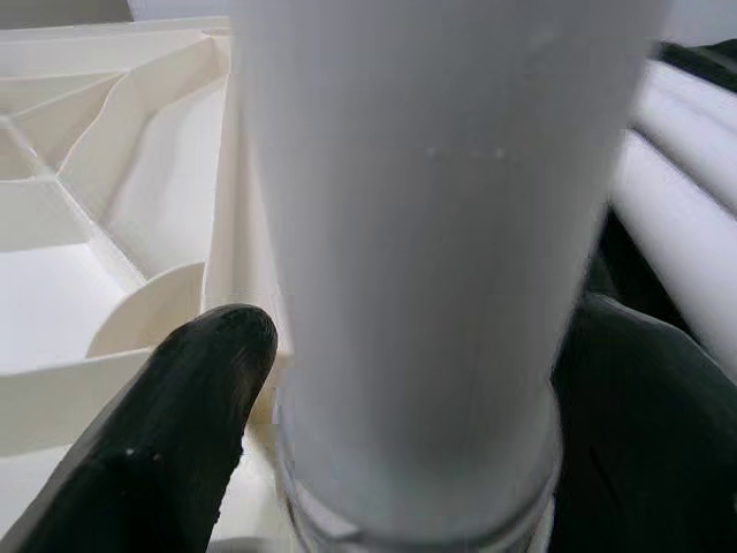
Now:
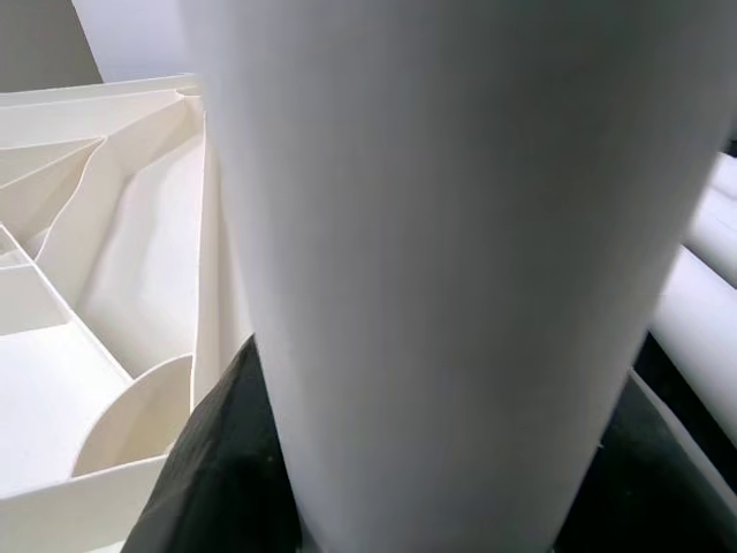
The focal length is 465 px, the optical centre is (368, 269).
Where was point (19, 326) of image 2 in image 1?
[41, 238]
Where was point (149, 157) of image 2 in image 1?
[170, 93]
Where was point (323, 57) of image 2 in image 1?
out of view
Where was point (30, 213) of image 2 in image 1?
[54, 138]
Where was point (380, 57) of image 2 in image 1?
out of view
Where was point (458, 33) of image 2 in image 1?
out of view
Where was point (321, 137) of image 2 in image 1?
out of view
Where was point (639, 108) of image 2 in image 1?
out of view
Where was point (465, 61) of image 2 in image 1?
out of view
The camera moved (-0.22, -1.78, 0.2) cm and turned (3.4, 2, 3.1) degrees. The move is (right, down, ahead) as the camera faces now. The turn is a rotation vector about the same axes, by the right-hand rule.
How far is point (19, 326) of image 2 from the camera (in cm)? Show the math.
Match in image 1: (41, 238)
Lens distortion: small
Corrected for the turn = (41, 238) rotated by (-3.4, -2, -3.1) degrees = (16, 284)
Parallax in y = 284 - 326 = -42 px
Pixels from centre = 284 - 269 = 15 px
Depth = (focal length * move down - pixels from centre * move ahead) / parallax = (465 * (-1.78) - 15 * 0.2) / (-42) = (-827.7 - 3) / (-42) = -830.7 / (-42) = 19.8 cm
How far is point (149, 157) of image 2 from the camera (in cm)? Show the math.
Match in image 1: (170, 93)
Lens distortion: small
Corrected for the turn = (170, 93) rotated by (-3.4, -2, -3.1) degrees = (146, 133)
Parallax in y = 133 - 157 = -24 px
Pixels from centre = 133 - 269 = -136 px
Depth = (focal length * move down - pixels from centre * move ahead) / parallax = (465 * (-1.78) - (-136) * 0.2) / (-24) = (-827.7 - (-27.2)) / (-24) = -800.5 / (-24) = 33.4 cm
